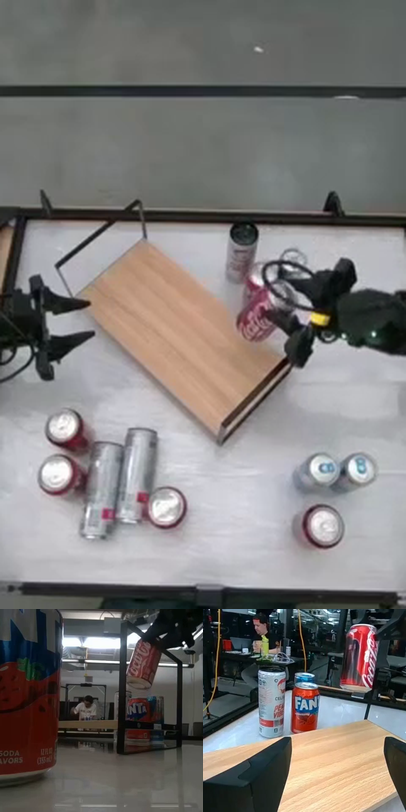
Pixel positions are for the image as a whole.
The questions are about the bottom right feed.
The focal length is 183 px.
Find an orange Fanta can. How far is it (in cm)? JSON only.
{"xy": [306, 706], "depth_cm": 40.8}
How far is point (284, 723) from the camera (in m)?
0.501
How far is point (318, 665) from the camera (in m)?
3.527
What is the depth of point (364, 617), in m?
0.411
